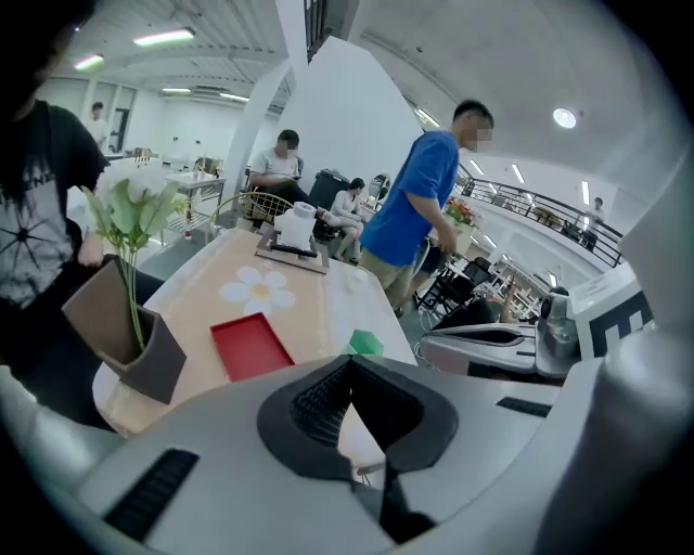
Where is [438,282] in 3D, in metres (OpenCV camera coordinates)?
(1.380, 0.093, 2.315)

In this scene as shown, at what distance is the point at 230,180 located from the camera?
5.685 feet

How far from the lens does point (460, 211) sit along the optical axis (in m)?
0.784

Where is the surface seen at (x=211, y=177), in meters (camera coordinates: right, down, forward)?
(-1.532, -1.118, 1.354)

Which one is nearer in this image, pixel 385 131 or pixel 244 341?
pixel 244 341

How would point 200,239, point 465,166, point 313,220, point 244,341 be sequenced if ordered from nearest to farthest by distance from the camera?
point 244,341 < point 313,220 < point 200,239 < point 465,166

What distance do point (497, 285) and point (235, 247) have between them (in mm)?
5564

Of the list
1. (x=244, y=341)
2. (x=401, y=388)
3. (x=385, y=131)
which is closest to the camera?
(x=401, y=388)

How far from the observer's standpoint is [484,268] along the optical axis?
7.622 feet

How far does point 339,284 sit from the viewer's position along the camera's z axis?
539 millimetres

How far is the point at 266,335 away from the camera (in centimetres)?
27.7

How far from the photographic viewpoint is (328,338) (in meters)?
0.342

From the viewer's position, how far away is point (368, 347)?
24.8 centimetres

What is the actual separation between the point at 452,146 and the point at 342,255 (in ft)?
6.130

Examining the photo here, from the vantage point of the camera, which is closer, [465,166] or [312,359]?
[312,359]

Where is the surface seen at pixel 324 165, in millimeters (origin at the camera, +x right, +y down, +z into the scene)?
(-414, -1964, 2551)

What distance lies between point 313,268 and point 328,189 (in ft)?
7.356

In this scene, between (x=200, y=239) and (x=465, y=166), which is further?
(x=465, y=166)

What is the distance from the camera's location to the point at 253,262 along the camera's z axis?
42.9cm

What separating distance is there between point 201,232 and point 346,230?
1.729 meters

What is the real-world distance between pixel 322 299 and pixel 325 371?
360 millimetres

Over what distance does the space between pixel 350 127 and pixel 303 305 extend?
10.916ft

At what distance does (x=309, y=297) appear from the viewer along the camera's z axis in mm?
423
